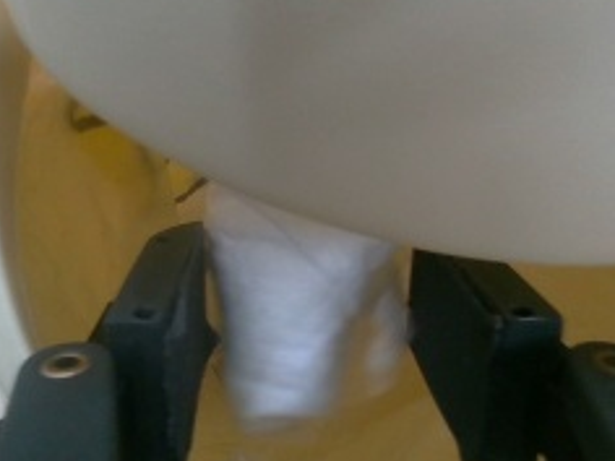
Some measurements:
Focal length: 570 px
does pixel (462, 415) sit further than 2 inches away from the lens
Yep
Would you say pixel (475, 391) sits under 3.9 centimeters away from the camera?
Nope
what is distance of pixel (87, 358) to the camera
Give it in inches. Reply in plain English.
The z-distance from the camera to pixel (87, 358) is 2.6 inches.
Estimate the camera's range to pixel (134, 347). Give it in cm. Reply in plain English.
The distance from the camera to pixel (134, 347) is 6.9 centimeters.
